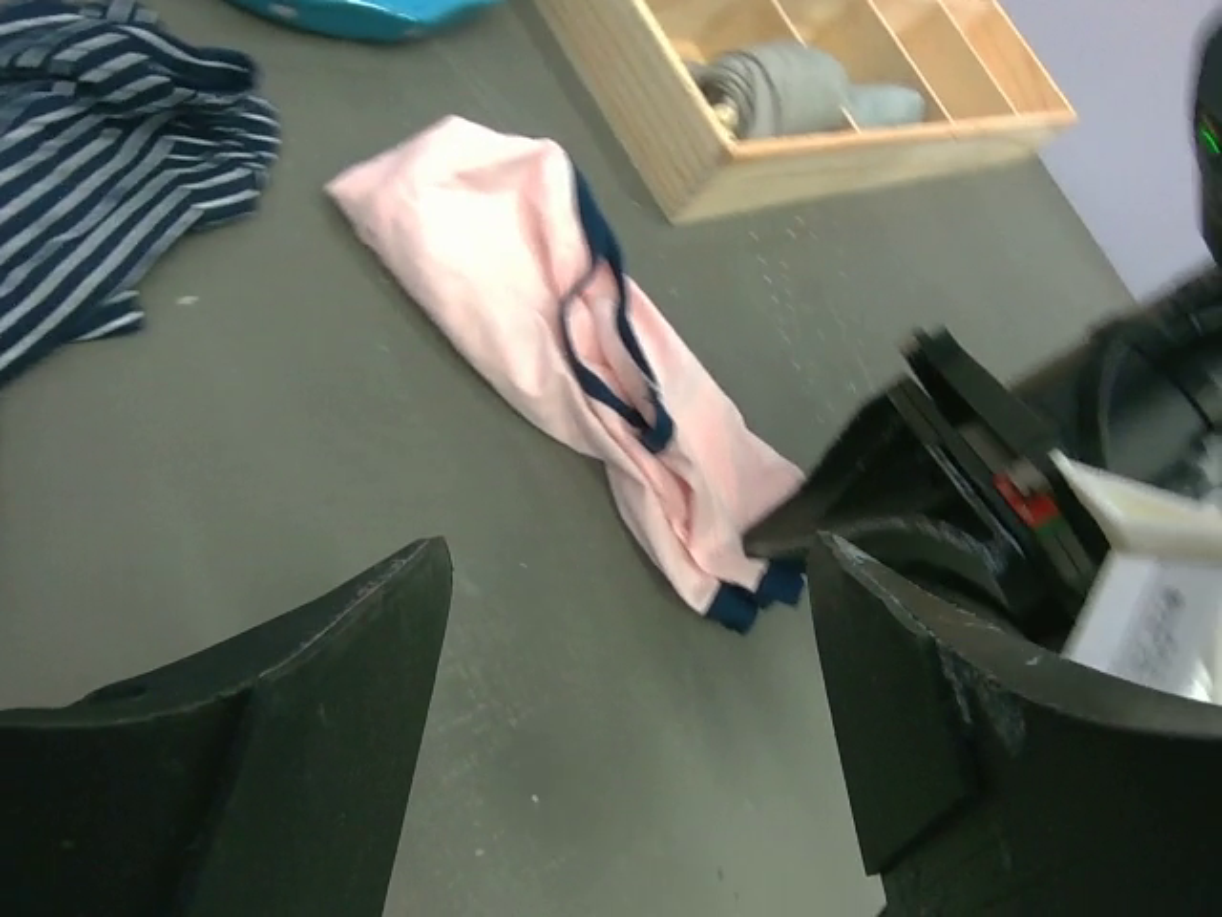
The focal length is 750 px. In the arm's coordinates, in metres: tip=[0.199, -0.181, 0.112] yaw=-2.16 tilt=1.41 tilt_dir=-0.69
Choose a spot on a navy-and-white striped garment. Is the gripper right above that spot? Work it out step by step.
Navy-and-white striped garment: at (96, 172)
Where the gripper would land: (466, 664)
Error right in the image ≈ -0.132 m
Error up in the image ≈ 0.120 m
Image right, in the arm's axes = (cos(yaw), sin(yaw)) = (cos(-2.16), sin(-2.16)) = (-0.556, -0.831)
Image up, in the arm's axes = (-sin(yaw), cos(yaw)) = (0.831, -0.556)
Move = error right × image right + error up × image up = -0.132 × (-0.556, -0.831) + 0.120 × (0.831, -0.556) = (0.173, 0.043) m
New position = tip + move = (0.199, -0.181) + (0.173, 0.043) = (0.372, -0.138) m
Distance to move = √(0.173² + 0.043²) = 0.178 m
Lined up (within 0.02 m)? 0.178 ≥ 0.02, so no
